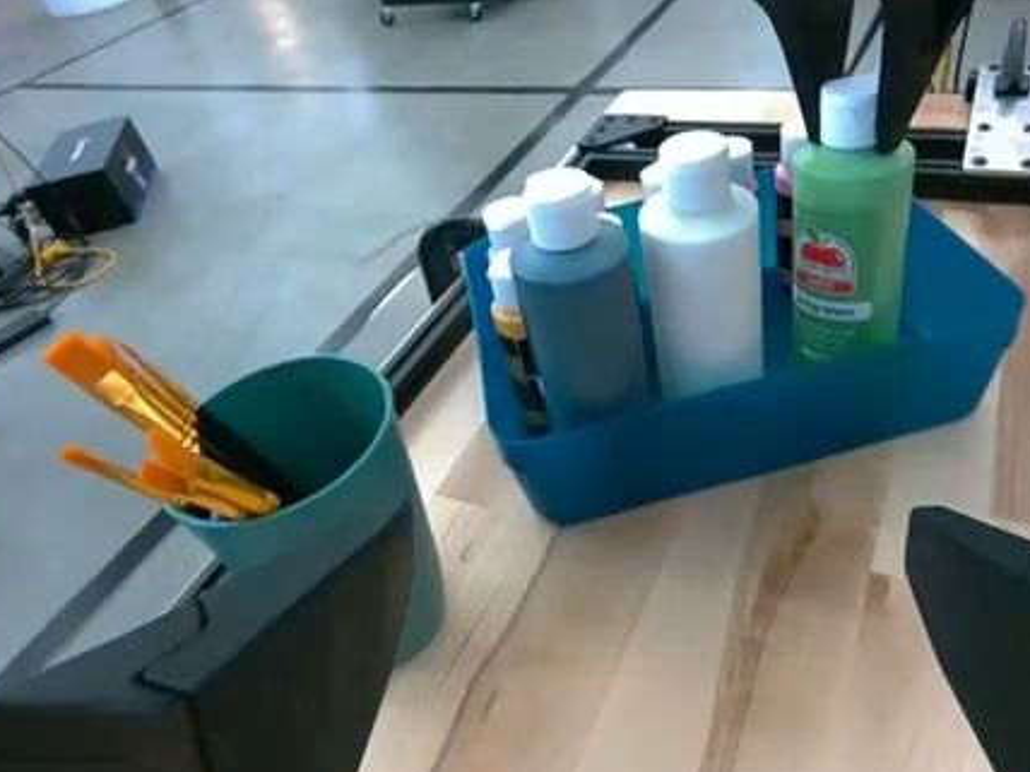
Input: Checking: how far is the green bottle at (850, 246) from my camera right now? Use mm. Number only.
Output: 327
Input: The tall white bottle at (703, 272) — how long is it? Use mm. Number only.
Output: 111
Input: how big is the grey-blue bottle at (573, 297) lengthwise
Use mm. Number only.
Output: 104
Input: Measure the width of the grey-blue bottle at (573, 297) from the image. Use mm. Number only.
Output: 46
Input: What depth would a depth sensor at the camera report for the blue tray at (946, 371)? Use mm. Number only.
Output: 360
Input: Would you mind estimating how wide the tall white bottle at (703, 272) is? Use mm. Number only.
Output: 46
